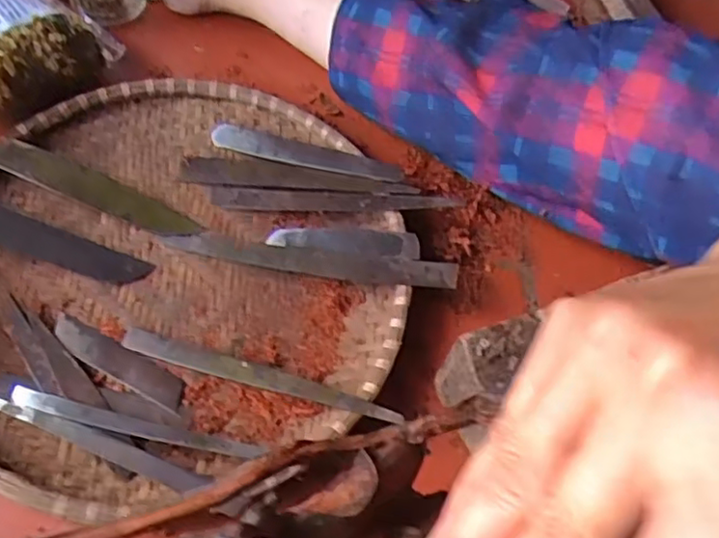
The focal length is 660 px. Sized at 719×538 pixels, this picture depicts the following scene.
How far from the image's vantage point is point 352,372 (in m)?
0.457

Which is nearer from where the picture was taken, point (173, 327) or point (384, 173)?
point (173, 327)

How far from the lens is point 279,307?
48.0 centimetres

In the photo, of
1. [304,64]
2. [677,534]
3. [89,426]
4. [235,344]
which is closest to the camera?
[677,534]

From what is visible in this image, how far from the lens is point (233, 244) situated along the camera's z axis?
0.493m

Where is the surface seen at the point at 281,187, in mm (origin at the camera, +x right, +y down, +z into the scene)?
(-61, -64, 514)

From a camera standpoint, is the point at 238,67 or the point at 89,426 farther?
the point at 238,67

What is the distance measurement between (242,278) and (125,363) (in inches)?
3.97

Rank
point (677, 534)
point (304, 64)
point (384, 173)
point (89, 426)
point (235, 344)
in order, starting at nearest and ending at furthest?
1. point (677, 534)
2. point (89, 426)
3. point (235, 344)
4. point (384, 173)
5. point (304, 64)

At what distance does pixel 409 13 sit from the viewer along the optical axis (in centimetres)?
50.4

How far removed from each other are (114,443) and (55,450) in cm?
4.0

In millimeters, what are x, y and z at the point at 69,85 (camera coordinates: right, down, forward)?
(-237, -151, 538)

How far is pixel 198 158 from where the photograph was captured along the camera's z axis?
533 millimetres

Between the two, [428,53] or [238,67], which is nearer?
[428,53]

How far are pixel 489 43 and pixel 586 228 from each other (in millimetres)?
152

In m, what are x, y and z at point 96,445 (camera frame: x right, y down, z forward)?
(-0.163, 0.109, 0.405)

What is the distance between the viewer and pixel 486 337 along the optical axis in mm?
394

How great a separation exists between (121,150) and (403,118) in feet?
0.758

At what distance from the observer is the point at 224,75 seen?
1.955 ft

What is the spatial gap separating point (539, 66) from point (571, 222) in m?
0.117

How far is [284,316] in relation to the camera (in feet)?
1.567

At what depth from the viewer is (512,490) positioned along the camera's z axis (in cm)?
16.6

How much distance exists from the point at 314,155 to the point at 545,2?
11.57 inches
